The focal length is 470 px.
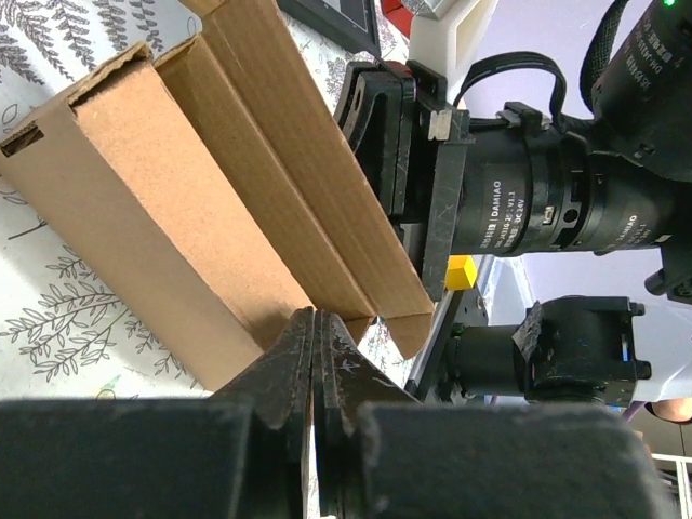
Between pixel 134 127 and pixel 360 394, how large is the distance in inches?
3.43

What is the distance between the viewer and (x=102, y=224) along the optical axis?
14.2 cm

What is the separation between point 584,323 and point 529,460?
36.6 centimetres

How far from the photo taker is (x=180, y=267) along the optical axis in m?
0.137

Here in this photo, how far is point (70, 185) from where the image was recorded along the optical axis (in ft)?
0.436

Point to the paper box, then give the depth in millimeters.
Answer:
(157, 207), 123 millimeters

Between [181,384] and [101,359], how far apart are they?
0.039 m

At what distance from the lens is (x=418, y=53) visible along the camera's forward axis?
0.583 feet

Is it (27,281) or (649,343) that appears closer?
(27,281)

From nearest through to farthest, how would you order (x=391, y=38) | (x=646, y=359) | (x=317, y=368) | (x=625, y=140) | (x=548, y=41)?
1. (x=317, y=368)
2. (x=625, y=140)
3. (x=646, y=359)
4. (x=391, y=38)
5. (x=548, y=41)

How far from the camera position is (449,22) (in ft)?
0.502

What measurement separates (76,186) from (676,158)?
0.636 feet

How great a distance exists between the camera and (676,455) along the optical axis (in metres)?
3.604

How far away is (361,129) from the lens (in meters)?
0.159

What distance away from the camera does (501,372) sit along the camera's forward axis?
1.305ft

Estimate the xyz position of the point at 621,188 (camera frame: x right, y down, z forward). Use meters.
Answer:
(0.109, -0.028, 0.188)

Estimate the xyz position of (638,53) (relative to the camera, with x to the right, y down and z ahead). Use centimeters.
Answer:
(9.5, -6.7, 15.5)

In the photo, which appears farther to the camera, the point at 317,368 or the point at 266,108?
the point at 266,108
